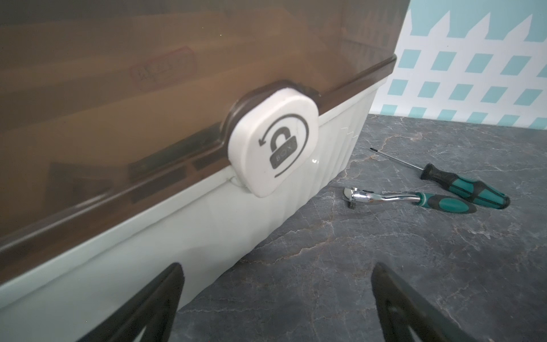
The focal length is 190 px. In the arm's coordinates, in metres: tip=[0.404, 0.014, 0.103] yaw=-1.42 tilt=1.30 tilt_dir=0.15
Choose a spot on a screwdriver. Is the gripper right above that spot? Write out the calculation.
Screwdriver: pixel (477, 193)
Spot straight below the gripper: (273, 321)
Error right in the image ≈ 0.246 m
Error up in the image ≈ 0.115 m
Image right, in the arm's axes = (cos(yaw), sin(yaw)) = (cos(-1.42), sin(-1.42)) = (0.150, -0.989)
Image up, in the arm's axes = (-sin(yaw), cos(yaw)) = (0.989, 0.150)
Move = error right × image right + error up × image up = 0.246 × (0.150, -0.989) + 0.115 × (0.989, 0.150) = (0.151, -0.226) m
New position = tip + move = (0.404, 0.014) + (0.151, -0.226) = (0.555, -0.212) m
Distance to move = √(0.151² + (-0.226)²) = 0.272 m
Lined up (within 0.02 m)? 0.272 ≥ 0.02, so no
